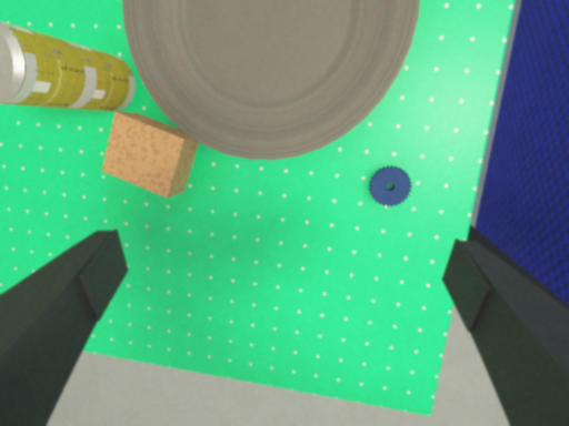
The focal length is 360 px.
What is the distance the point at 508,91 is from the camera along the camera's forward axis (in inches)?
40.29

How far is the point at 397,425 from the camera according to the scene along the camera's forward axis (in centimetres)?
137.6

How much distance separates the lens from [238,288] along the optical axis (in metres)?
0.39

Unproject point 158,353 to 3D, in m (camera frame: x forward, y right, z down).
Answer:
(0.428, -0.148, 0.165)

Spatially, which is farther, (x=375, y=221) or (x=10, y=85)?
(x=375, y=221)

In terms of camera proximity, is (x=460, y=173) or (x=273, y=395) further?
(x=273, y=395)

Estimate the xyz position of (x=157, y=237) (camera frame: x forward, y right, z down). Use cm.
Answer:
(39.3, -13.8, 2.7)

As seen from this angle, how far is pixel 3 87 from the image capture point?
23.5 cm

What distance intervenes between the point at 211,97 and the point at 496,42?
0.809 feet

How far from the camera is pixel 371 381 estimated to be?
0.39 m

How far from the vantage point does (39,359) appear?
0.260 ft

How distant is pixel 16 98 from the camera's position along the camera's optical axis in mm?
243

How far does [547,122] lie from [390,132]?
2.265 feet

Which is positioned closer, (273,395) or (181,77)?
(181,77)

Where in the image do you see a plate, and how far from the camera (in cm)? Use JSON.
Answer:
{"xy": [268, 67], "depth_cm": 32.9}

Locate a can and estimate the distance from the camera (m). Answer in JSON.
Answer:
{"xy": [60, 73], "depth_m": 0.263}

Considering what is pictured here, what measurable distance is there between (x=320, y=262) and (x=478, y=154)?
0.17 metres

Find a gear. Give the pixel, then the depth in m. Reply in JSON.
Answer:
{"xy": [391, 193], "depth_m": 0.328}

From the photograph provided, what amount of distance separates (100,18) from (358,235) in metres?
0.33

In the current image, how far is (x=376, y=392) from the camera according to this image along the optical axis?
0.39m

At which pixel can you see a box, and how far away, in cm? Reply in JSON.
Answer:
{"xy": [149, 154], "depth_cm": 33.2}
